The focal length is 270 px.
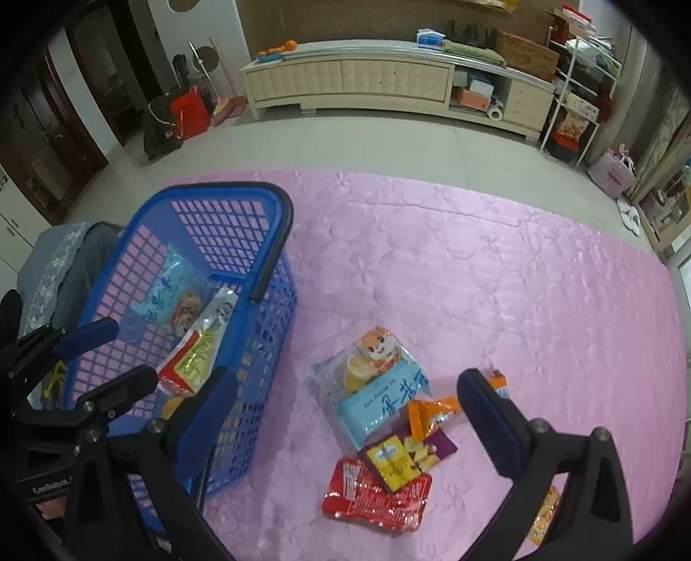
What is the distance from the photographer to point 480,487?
0.564 feet

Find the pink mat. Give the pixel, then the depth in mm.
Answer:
(497,268), 268 mm

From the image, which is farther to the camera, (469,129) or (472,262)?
(469,129)

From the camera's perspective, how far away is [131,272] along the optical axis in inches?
7.46

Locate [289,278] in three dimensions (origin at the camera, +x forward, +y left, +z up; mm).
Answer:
(238, 53, 13)

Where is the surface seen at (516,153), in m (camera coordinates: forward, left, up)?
(0.999, -0.853, 0.701)

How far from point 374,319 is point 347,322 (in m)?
0.026

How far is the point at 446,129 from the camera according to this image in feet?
3.552

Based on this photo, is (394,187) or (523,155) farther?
(523,155)

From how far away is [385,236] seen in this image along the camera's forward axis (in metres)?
0.295

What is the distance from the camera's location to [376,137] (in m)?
1.066

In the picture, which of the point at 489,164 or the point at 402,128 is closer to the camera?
the point at 489,164

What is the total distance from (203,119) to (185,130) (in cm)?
14.3

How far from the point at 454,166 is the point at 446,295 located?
3.108 feet

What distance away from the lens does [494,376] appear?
0.206 metres

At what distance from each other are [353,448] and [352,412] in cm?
4.5

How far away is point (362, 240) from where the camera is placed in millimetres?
295

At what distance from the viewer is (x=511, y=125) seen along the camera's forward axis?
39.61 inches
